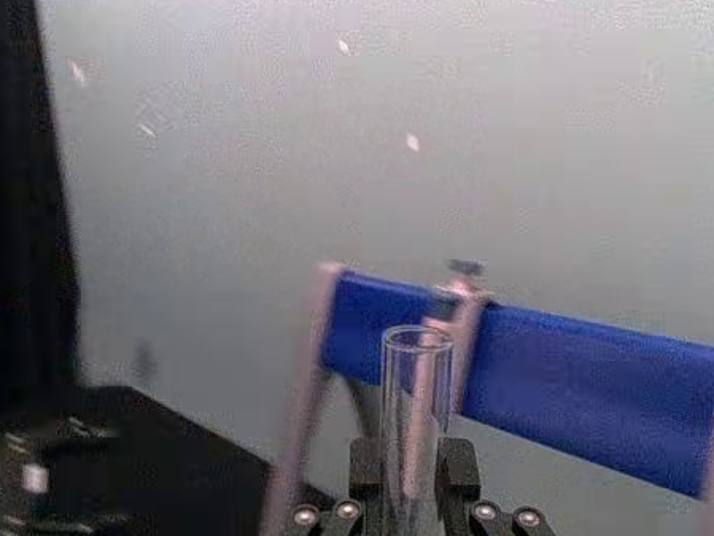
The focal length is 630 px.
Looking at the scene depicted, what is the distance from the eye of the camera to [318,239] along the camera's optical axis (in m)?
0.61

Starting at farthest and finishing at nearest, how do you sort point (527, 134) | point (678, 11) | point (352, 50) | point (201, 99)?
point (201, 99), point (352, 50), point (527, 134), point (678, 11)

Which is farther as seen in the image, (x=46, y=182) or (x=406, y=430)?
(x=46, y=182)

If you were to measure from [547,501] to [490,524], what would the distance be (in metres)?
0.38

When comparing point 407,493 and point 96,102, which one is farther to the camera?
point 96,102

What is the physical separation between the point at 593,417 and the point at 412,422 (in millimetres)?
205

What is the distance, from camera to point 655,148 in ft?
1.26

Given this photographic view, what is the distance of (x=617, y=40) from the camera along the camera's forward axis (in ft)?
1.28

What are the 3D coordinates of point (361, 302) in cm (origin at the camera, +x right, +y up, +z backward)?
(0.4, -2.4, -42.7)

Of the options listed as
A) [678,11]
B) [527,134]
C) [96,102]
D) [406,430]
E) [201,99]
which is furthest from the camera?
[96,102]

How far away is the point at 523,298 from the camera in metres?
0.47

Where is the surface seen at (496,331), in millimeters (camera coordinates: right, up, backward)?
(80, -36, -353)

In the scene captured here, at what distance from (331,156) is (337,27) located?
11.4cm

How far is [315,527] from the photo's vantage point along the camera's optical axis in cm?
13.2

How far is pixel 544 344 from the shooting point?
13.14 inches

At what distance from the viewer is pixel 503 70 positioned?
1.474 ft

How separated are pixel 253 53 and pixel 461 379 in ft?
1.43

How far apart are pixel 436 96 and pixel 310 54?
0.15 metres

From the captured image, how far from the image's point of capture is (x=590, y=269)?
426 millimetres

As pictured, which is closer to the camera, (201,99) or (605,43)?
(605,43)

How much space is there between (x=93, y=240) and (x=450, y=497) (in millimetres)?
921

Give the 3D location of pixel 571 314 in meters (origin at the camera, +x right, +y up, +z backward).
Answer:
(0.153, -0.033, -0.441)

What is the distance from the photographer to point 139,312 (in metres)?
0.89
